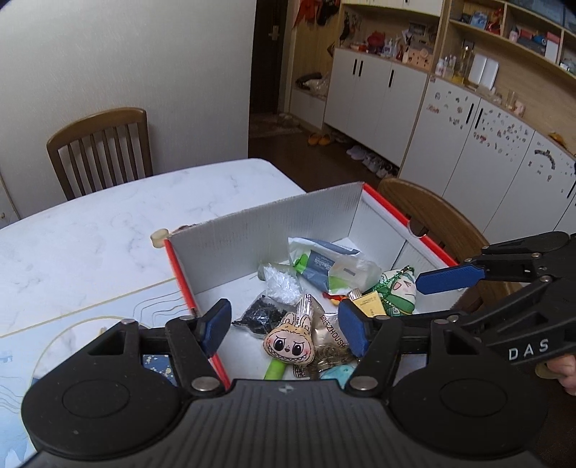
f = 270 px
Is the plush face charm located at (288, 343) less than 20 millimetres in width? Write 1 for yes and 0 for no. 0
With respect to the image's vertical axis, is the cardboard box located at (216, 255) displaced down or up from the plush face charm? up
